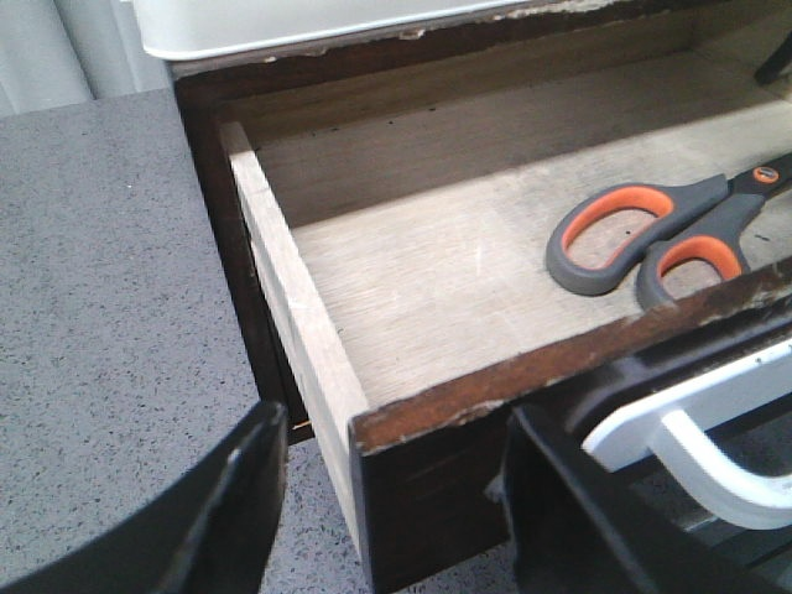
Input: Which way must the scissors seen at (x=702, y=217) move, left or right in the image, to line up with the gripper? Format: JSON
Output: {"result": "left"}
Input: To put the drawer seen at (x=405, y=192) where the scissors seen at (x=702, y=217) is, should it go right or left in the photo? Format: JSON
Output: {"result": "right"}
